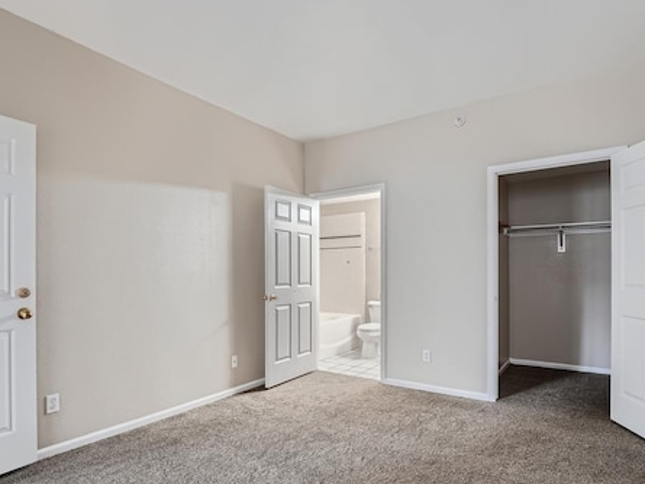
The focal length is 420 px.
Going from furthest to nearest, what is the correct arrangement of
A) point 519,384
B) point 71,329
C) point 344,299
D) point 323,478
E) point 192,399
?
point 344,299, point 519,384, point 192,399, point 71,329, point 323,478

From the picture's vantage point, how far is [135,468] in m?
2.37

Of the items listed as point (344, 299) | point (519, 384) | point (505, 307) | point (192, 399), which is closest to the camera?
point (192, 399)

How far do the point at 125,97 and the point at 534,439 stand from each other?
3691 millimetres

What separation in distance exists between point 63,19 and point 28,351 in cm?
196

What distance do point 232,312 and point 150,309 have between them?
85 cm

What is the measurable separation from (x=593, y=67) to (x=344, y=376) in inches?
137

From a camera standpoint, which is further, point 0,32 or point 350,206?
point 350,206

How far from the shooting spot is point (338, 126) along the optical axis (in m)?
4.33

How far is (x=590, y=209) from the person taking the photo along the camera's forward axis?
15.4 ft

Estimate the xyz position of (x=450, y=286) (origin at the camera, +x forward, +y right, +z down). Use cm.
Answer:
(379, 115, 41)

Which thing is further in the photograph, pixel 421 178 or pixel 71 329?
pixel 421 178

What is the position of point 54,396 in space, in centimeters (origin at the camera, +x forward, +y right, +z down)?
(257, -167, 97)

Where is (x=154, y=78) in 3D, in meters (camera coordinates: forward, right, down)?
(3.31, -1.28, -1.23)

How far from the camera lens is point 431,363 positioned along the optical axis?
3.86 metres

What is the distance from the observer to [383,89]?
3.50m

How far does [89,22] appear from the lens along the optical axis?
2612mm

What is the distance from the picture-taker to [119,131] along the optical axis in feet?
10.1

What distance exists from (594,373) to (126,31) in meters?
5.31

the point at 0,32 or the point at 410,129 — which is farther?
the point at 410,129

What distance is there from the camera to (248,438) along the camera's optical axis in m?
2.80

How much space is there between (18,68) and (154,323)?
72.1 inches

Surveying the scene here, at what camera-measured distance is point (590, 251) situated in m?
4.71
